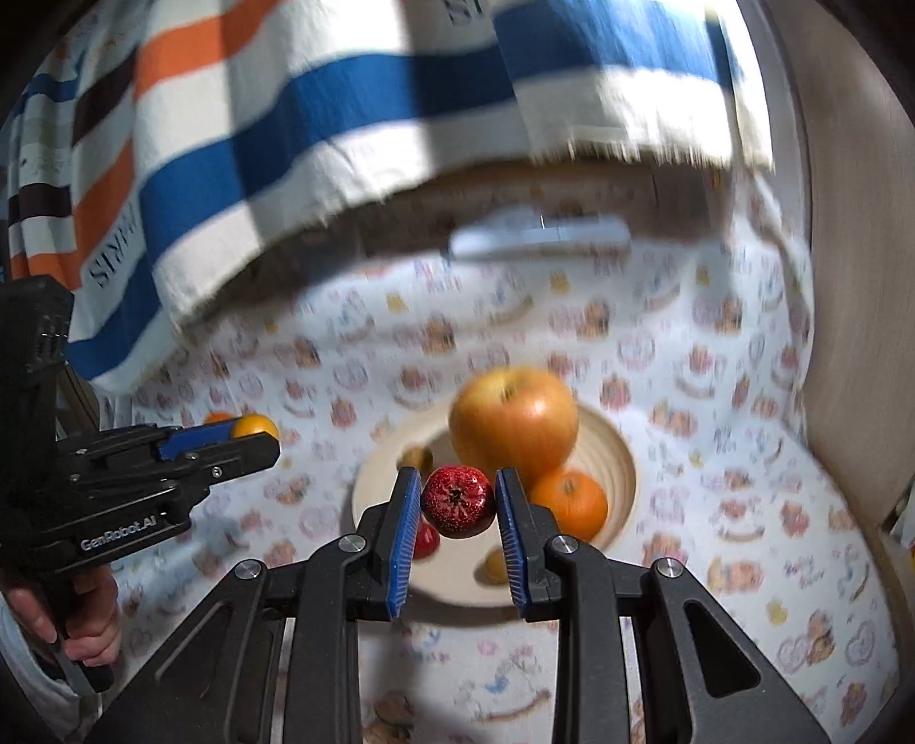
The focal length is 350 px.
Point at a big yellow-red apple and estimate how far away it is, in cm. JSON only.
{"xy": [513, 416], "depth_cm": 20.0}
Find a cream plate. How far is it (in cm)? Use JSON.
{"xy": [452, 577], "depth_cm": 19.0}
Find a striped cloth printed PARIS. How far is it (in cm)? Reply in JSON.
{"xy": [350, 97], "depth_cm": 16.2}
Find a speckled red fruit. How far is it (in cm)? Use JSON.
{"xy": [458, 499], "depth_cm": 11.5}
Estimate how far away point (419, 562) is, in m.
0.201
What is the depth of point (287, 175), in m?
0.203
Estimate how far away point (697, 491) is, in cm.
22.6
